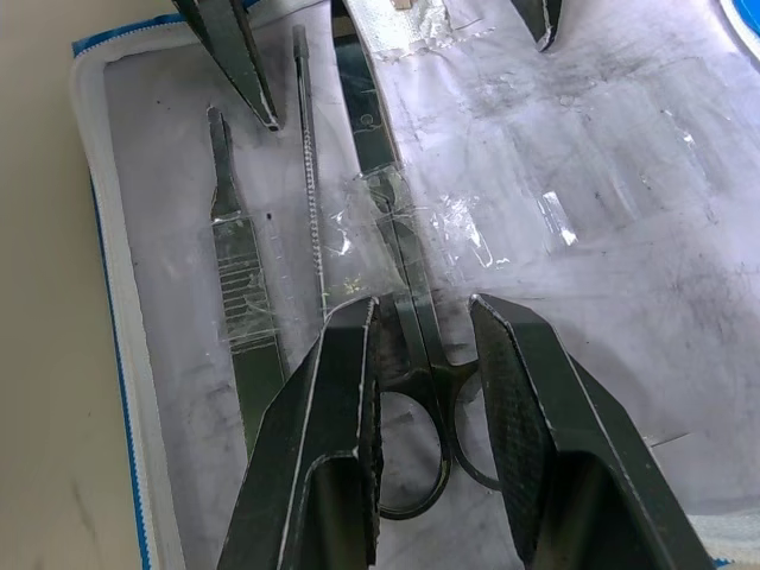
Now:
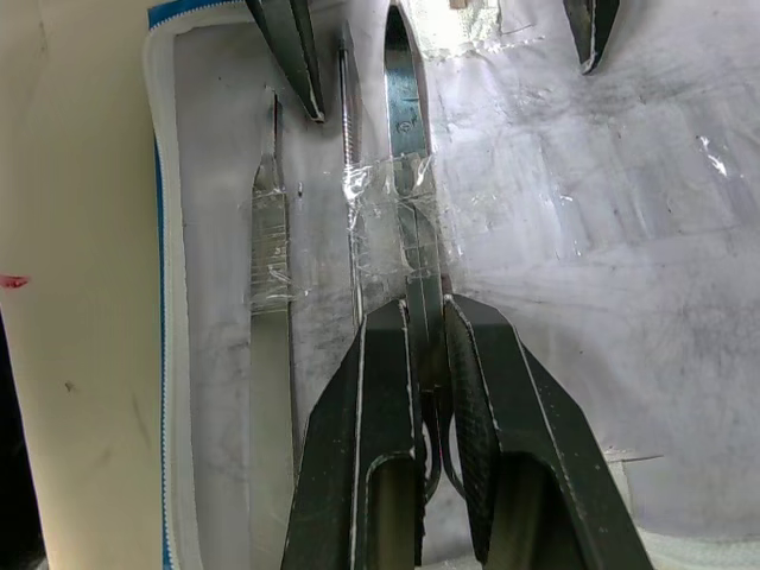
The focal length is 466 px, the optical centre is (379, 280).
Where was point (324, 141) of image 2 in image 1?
[283, 155]
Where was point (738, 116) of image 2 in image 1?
[691, 91]
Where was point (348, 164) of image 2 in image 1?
[313, 176]
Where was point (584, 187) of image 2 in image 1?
[563, 174]
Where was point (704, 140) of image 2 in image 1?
[669, 114]
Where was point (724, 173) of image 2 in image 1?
[694, 144]
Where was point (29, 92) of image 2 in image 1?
out of view
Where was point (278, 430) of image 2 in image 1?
hidden
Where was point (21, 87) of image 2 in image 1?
out of view
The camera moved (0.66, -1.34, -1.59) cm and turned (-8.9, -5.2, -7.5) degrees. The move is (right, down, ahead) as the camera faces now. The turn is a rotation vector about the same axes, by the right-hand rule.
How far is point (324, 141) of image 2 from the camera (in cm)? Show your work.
Match in image 1: (283, 155)
Lens distortion: small
Without the rotation = (283, 155) rotated by (8.9, 5.2, 7.5) degrees = (345, 66)
Disparity in y = 66 - 141 = -75 px
Pixels from centre = 66 - 280 = -214 px
Depth = (focal length * move down - pixels from centre * move ahead) / disparity = (466 * (-1.34) - (-214) * (-1.59)) / (-75) = (-624.44 - 340.26) / (-75) = -964.7 / (-75) = 12.9 cm
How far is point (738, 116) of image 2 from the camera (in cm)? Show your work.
Match in image 1: (691, 91)
Lens distortion: too large to triangulate
Depth ≈ 12.5 cm
